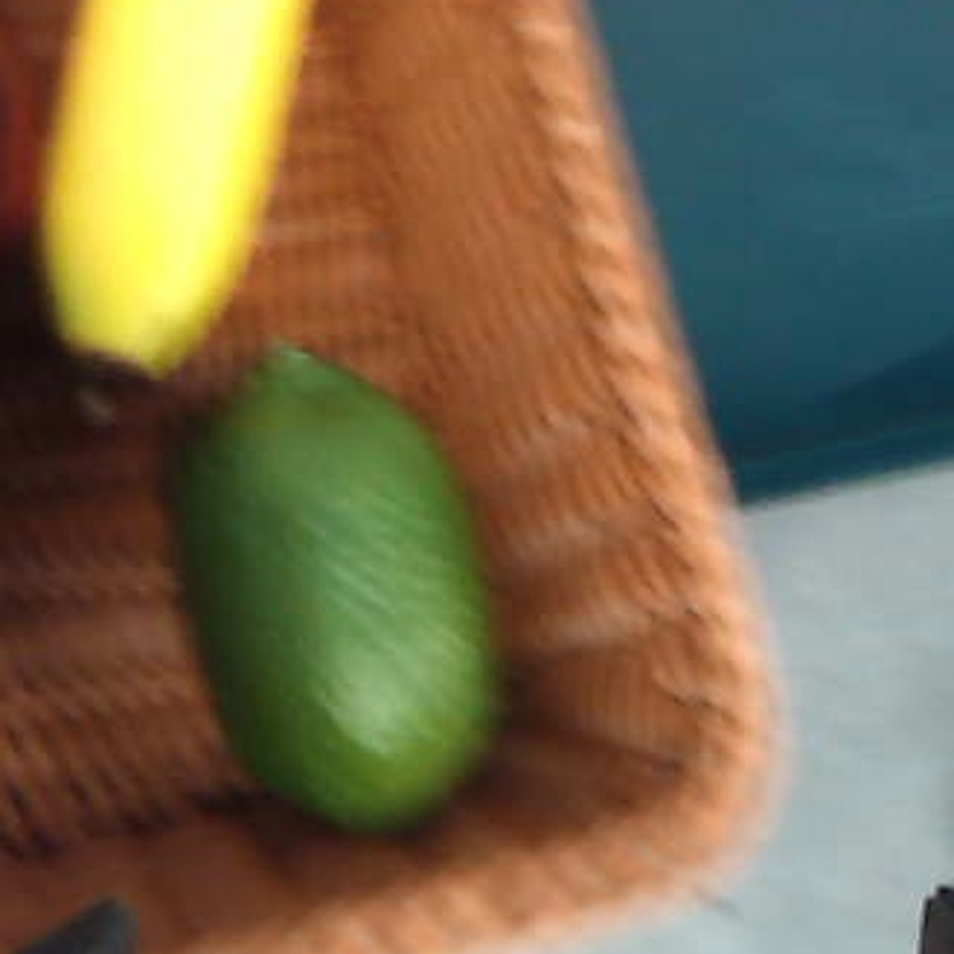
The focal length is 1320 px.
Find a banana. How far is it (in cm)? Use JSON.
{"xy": [184, 53], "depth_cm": 24.1}
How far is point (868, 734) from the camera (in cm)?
31.5
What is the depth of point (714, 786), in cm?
23.4
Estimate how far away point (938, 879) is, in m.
0.313
